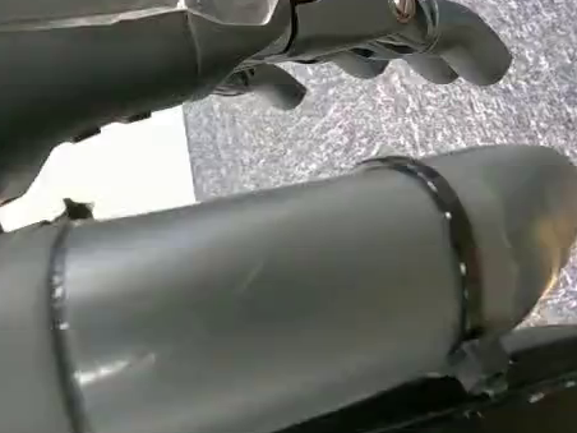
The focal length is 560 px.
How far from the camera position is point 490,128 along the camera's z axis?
2.273 ft

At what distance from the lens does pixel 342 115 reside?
3.096 feet

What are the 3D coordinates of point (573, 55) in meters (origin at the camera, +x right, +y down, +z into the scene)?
(0.333, -0.189, 0.606)

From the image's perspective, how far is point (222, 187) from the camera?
1253 millimetres

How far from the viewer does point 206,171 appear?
1.327m

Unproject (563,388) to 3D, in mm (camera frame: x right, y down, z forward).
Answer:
(30, 19, 57)

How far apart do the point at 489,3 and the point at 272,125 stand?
1.687ft

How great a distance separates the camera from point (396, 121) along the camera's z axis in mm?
835

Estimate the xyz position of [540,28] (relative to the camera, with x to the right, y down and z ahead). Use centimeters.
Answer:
(31.1, -23.3, 64.6)

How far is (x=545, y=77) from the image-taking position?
0.635 metres

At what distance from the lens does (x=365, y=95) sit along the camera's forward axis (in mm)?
900

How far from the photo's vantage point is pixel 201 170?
1345 millimetres

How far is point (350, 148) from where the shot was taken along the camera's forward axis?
3.013 ft
